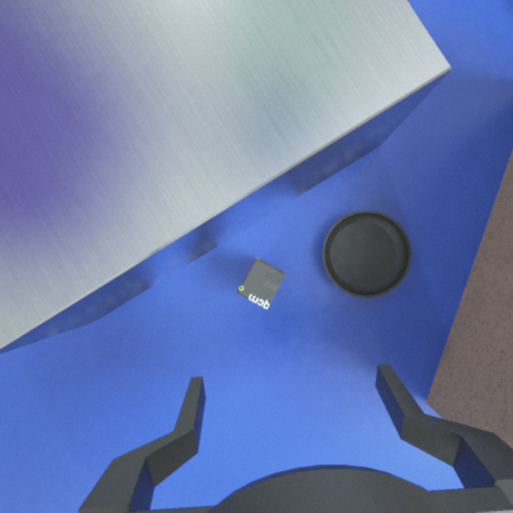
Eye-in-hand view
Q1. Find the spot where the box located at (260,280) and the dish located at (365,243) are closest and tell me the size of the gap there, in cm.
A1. 2.3 centimetres

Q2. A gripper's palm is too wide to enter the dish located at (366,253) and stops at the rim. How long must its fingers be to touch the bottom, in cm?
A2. 0.8 centimetres

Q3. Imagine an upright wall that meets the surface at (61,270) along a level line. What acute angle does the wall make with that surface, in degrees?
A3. 90 deg

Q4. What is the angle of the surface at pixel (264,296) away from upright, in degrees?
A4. 90 deg

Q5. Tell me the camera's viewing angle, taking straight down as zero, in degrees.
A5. 3 deg

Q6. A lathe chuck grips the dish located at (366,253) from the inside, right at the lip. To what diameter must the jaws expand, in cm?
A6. 4.8 centimetres

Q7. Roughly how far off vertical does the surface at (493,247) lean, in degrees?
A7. 0 deg

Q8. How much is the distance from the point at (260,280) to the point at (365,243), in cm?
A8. 8.1 centimetres

